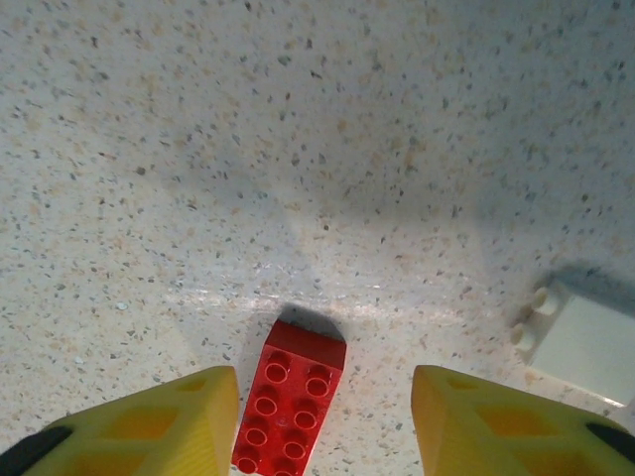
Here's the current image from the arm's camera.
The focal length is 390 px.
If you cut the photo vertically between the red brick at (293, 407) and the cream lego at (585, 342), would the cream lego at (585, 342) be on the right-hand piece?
yes
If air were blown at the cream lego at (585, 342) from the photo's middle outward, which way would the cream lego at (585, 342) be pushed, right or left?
right
